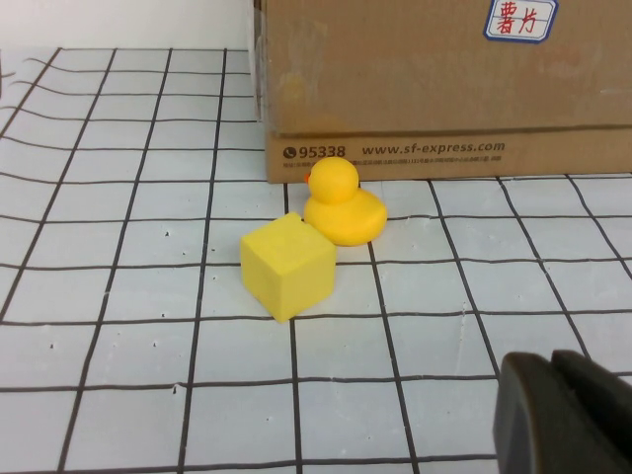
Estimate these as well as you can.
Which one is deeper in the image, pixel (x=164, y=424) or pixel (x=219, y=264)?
Pixel (x=219, y=264).
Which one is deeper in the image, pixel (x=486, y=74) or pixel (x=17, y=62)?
Pixel (x=17, y=62).
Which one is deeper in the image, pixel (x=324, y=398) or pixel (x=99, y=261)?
Pixel (x=99, y=261).
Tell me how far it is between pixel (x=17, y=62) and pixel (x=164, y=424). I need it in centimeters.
39.3cm.
